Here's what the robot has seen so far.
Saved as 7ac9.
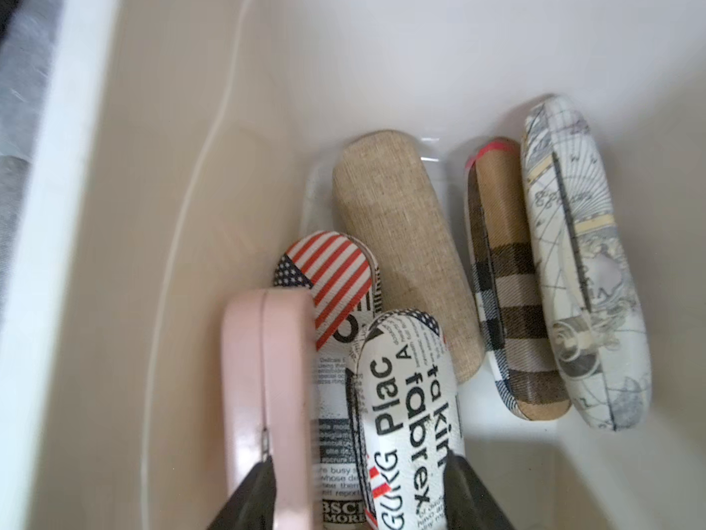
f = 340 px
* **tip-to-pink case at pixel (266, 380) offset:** 3.0 centimetres left, 0.9 centimetres up and 3.0 centimetres forward
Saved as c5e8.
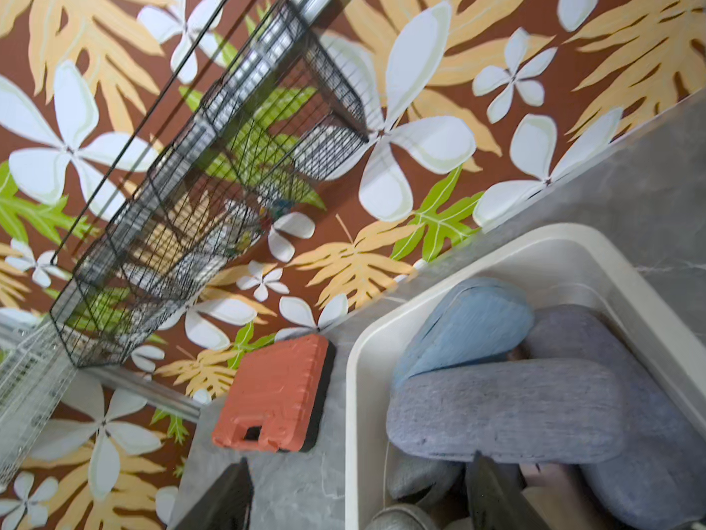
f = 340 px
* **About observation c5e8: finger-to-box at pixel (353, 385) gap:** 22.0 centimetres
